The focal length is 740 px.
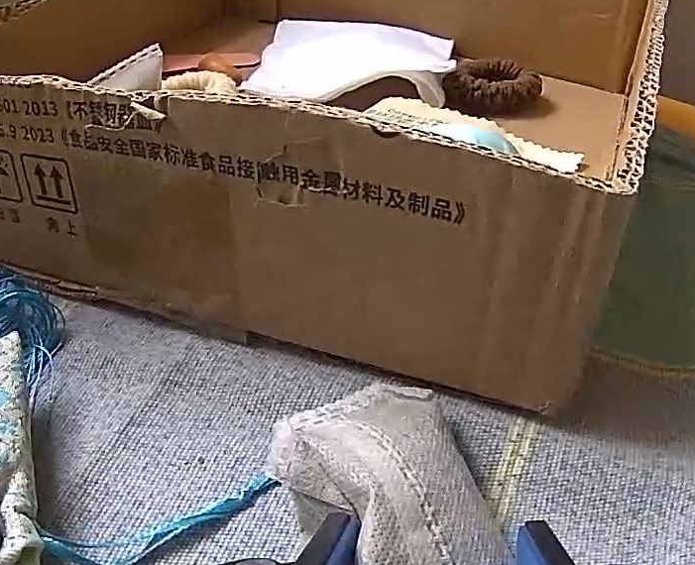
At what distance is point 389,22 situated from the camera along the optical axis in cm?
39.7

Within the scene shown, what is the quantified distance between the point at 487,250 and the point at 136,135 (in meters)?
0.097

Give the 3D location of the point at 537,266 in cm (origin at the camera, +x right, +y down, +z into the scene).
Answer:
(4.4, -0.4, 16.8)

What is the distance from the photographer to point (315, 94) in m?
0.308

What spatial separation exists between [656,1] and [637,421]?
225 millimetres

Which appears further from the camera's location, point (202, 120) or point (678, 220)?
point (678, 220)

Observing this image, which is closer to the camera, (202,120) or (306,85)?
(202,120)

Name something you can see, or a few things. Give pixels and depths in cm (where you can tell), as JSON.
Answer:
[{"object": "brown hair tie", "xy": [492, 83]}, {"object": "grey pouch", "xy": [410, 559], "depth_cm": 12.2}]

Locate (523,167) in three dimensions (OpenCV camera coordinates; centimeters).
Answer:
(3.8, -2.5, 15.6)

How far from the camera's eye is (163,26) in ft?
1.232

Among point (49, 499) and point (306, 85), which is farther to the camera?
point (306, 85)

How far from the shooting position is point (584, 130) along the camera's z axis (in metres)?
0.319

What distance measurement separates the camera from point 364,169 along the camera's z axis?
17.1cm

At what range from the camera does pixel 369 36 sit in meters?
0.370

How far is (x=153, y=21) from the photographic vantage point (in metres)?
0.365

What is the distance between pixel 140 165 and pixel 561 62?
0.850ft

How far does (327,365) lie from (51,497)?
0.287 ft

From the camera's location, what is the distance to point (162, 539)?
0.557 ft
